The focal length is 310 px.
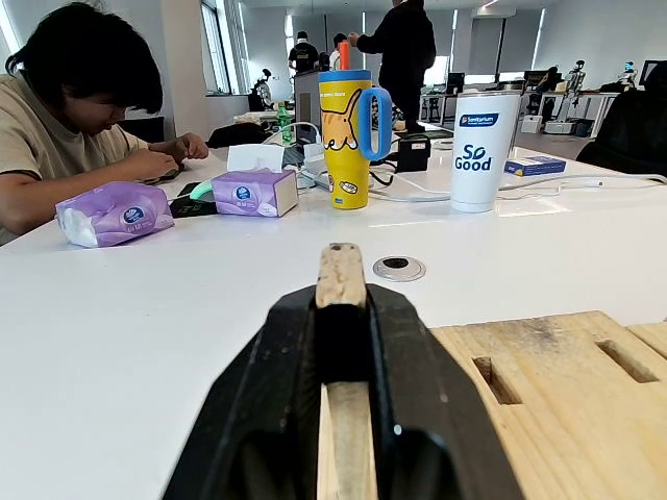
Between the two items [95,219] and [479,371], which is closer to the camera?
[479,371]

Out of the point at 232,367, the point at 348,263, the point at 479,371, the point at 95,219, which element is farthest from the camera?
the point at 95,219

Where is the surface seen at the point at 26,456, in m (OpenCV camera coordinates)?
(-0.166, 0.098, 0.163)

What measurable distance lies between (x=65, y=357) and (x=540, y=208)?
1.773ft

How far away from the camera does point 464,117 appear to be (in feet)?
1.379

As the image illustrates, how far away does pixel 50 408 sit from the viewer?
18.9cm

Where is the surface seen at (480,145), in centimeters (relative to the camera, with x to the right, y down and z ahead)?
(18.8, -16.9, 42.1)

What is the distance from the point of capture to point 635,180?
1.728 feet

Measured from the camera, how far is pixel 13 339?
9.72 inches

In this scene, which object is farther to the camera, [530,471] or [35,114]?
[35,114]

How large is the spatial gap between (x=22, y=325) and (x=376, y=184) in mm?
510

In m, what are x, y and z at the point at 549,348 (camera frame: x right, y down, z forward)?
(0.121, 0.044, 0.183)

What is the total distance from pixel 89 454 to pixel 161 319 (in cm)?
11.4

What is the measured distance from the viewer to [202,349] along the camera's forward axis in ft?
0.751

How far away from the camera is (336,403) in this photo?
0.082 metres

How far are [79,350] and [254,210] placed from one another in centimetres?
28.3

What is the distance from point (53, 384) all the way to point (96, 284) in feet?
0.447

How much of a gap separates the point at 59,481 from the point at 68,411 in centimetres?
4.7

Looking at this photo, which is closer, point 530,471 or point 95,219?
point 530,471

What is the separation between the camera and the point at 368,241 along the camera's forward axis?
1.226 feet

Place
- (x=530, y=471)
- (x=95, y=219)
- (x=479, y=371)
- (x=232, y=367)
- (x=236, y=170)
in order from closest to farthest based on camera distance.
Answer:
(x=232, y=367)
(x=530, y=471)
(x=479, y=371)
(x=95, y=219)
(x=236, y=170)

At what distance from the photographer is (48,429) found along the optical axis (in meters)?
0.177

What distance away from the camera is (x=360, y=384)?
0.269ft
